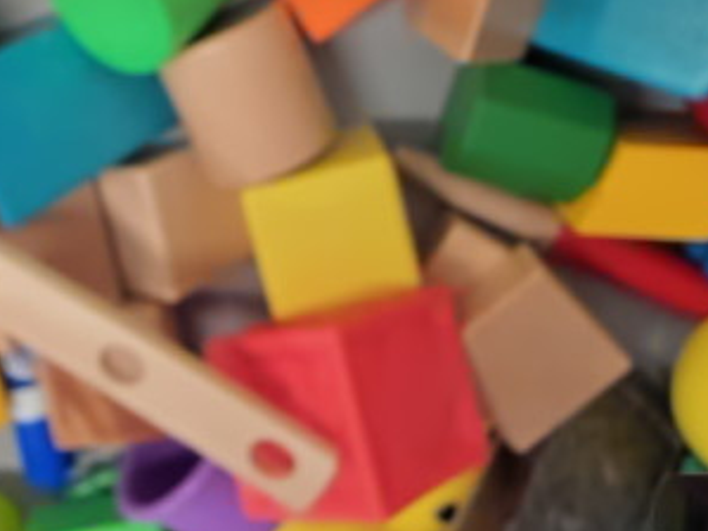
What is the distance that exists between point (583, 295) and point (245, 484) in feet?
0.439

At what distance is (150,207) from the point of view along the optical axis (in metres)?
0.361

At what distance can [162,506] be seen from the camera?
372 mm

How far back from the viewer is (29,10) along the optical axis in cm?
36.1

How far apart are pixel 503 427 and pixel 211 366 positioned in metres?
0.093

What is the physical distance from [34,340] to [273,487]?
0.080 meters

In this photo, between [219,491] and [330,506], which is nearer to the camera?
[330,506]

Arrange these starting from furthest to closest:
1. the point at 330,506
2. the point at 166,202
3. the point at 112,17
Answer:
the point at 166,202 → the point at 330,506 → the point at 112,17

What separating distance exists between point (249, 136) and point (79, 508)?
0.149m

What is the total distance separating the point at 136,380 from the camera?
1.120 feet

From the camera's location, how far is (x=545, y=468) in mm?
381

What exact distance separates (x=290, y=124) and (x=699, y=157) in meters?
0.119

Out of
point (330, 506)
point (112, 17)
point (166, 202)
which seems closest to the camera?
point (112, 17)

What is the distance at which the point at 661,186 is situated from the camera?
363 millimetres

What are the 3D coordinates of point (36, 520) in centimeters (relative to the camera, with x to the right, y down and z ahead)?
(-10.7, 8.6, 40.3)

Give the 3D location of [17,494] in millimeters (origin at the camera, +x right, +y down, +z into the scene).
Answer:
(-119, 81, 421)

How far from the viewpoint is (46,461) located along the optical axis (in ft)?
1.315

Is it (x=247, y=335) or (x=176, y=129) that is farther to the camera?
(x=176, y=129)

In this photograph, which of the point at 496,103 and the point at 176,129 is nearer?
the point at 496,103

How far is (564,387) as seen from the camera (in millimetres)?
379

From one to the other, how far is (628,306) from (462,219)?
0.229ft

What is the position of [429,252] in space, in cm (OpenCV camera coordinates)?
(2.5, -0.4, 40.3)

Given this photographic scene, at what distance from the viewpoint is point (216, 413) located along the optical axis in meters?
0.335
